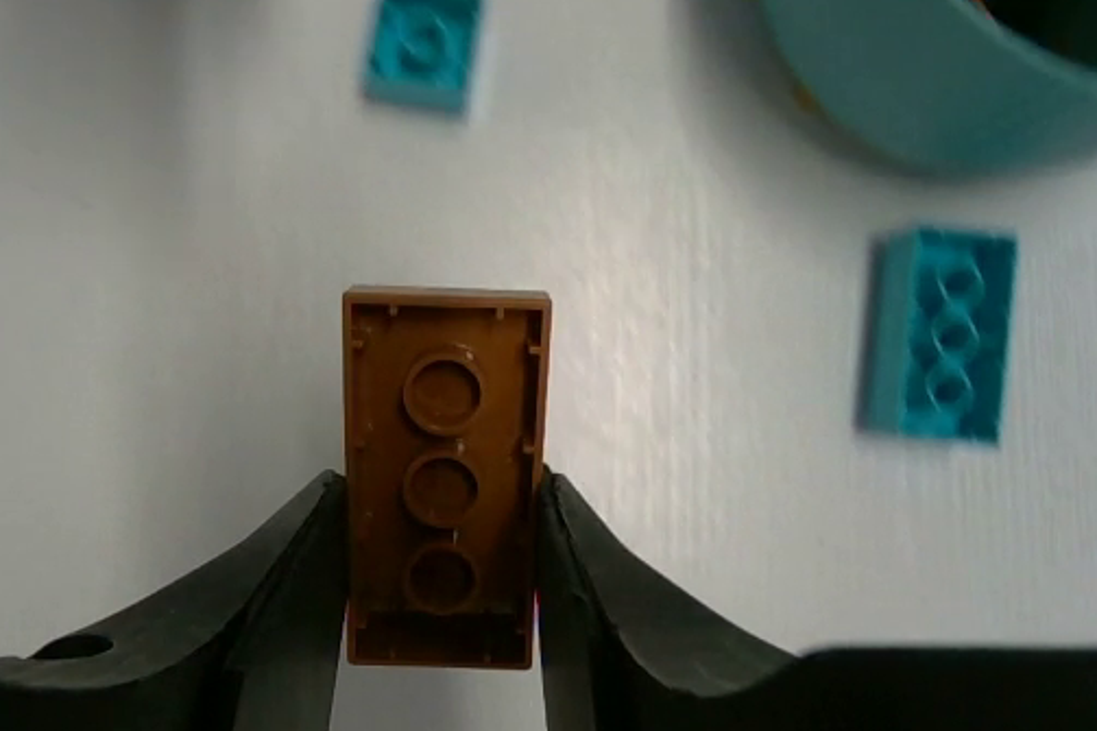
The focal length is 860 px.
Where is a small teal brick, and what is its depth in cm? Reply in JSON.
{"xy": [424, 44], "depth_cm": 25.4}
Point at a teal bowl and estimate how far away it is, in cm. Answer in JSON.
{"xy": [917, 92], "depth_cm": 21.3}
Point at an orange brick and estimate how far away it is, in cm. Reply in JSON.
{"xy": [445, 478], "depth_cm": 13.7}
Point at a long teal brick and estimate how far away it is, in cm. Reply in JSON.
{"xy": [943, 363], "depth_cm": 25.4}
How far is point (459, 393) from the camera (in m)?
0.135
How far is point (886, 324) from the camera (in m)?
0.263
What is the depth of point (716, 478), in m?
0.271
